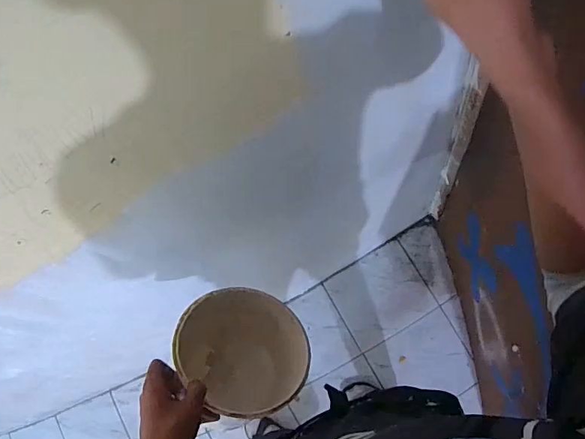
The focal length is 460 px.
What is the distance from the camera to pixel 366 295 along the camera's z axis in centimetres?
155.8

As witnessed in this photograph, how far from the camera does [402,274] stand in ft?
5.093

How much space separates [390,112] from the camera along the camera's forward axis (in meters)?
0.766

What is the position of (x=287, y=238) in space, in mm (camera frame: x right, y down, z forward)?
(-12, 44, 1074)

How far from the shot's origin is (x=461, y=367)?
144.0 centimetres

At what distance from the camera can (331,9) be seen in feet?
1.588

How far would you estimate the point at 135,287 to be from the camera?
2.860 ft

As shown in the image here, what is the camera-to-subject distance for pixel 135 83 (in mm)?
435

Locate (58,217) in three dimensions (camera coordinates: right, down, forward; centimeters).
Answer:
(-31.0, 0.4, 55.9)

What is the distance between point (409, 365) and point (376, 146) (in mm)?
897

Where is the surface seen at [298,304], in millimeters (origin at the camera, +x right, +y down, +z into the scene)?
(24, 299, 1617)

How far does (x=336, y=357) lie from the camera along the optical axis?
1511 mm

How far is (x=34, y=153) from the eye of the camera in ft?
1.448

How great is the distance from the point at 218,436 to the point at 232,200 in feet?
3.626
